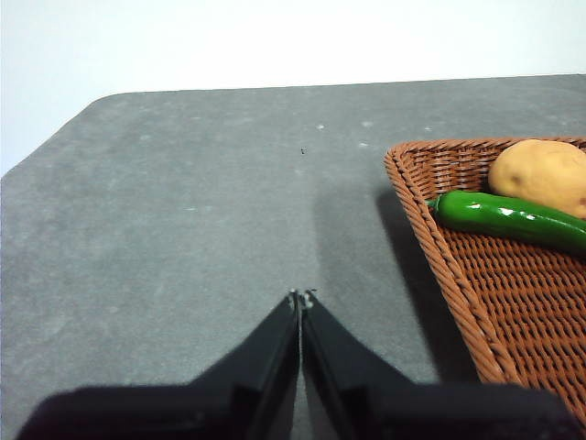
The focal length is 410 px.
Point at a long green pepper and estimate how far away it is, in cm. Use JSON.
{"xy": [479, 213], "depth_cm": 32.4}
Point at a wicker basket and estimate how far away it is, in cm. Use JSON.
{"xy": [515, 295], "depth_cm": 28.0}
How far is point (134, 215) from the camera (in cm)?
39.9
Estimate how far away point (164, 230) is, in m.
0.377
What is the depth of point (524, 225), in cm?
31.5
